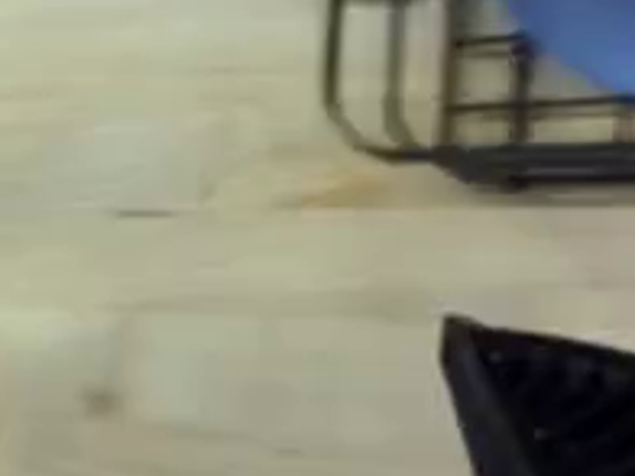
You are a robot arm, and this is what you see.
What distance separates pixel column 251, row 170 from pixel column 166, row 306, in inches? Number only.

2.7

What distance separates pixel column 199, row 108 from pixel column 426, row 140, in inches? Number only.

4.1

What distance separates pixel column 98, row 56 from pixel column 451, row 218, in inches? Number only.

7.4

